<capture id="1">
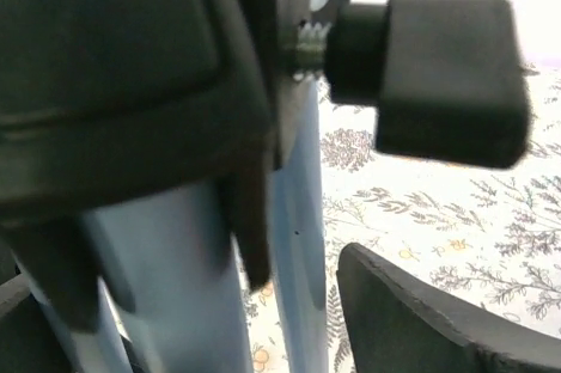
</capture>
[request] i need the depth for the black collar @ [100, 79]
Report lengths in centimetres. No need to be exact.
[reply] 5 cm
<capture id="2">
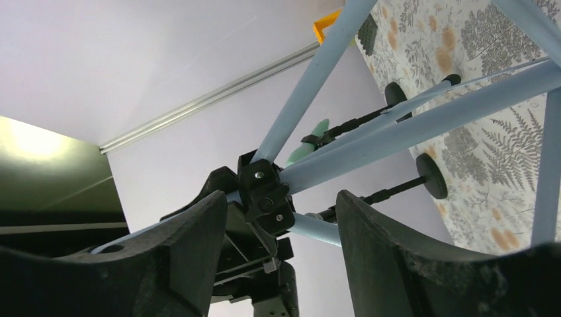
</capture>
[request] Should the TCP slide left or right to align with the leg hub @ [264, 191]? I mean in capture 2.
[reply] left
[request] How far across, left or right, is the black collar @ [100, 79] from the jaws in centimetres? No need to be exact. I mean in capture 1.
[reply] left by 1 cm
